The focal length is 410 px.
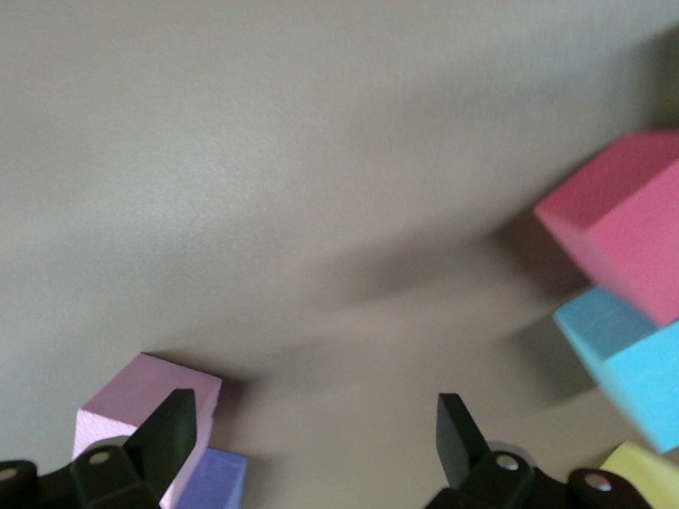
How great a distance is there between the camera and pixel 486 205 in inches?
9.14

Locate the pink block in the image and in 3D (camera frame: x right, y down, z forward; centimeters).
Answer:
(149, 399), at (-11.5, 8.3, 24.2)

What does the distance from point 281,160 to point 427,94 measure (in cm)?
8.7

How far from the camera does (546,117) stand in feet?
0.712

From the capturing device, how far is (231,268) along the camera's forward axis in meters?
0.255

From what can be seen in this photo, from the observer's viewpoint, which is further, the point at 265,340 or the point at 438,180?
the point at 265,340

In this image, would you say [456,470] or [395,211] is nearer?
[456,470]

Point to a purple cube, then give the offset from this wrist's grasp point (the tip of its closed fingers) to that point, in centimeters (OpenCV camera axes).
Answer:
(212, 478), offset (-7.6, 8.4, 10.6)

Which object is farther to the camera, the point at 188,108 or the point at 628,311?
the point at 188,108

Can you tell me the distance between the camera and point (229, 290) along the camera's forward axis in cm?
26.0

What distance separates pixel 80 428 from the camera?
0.223m

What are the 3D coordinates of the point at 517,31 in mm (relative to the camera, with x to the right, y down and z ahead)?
(89, -116, 207)

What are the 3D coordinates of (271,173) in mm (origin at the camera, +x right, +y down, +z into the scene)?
(-41, -49, 237)

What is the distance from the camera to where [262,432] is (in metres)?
0.287

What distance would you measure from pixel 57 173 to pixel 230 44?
0.435ft

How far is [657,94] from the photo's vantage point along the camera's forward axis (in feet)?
0.689

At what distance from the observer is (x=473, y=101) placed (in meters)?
0.218

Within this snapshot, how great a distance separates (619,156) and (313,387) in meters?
0.220

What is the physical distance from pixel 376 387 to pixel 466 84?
190mm
